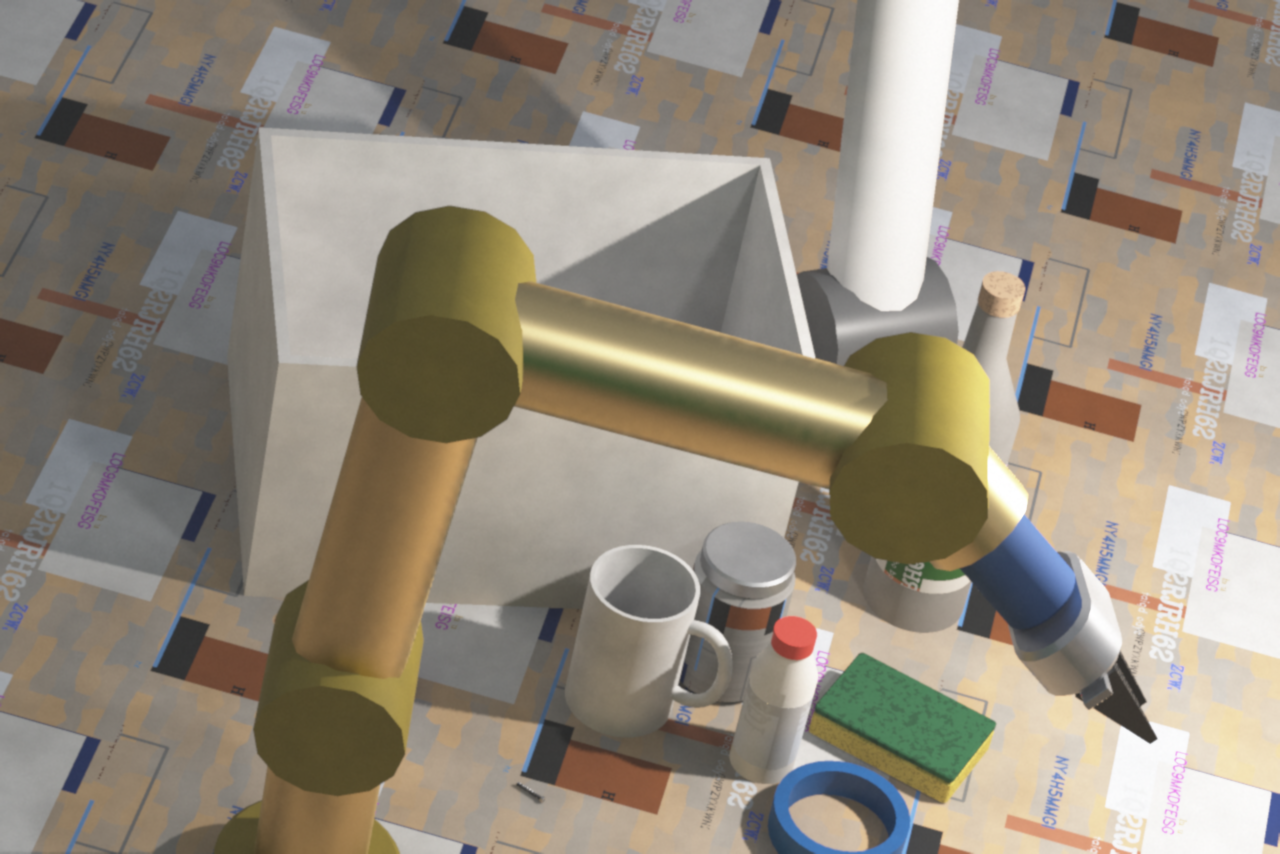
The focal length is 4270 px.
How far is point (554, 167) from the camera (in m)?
3.13
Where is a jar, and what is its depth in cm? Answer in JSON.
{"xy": [738, 601], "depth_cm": 296.9}
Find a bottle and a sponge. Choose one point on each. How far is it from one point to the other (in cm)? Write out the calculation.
Bottle: at (776, 703), depth ≈ 293.1 cm
Sponge: at (902, 727), depth ≈ 300.9 cm
Offset in the image plane ≈ 9.4 cm
Depth offset = 300.9 − 293.1 = 7.8 cm
Distance = √(offset in the image plane² + depth offset²) = √(9.4² + 7.8²) = 12.2 cm
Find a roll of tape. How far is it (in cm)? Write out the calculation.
Position in the image: (842, 785)
Edges: (771, 806), (906, 806)
Size in the image = 906 − 771 = 135 px
Actual size ≈ 9.6 cm
Distance from the camera = focal length × actual size ÷ size in the image = 4270 × 9.6 ÷ 135 = 303.6 cm
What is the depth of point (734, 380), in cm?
251.2
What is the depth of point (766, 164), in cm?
315.5
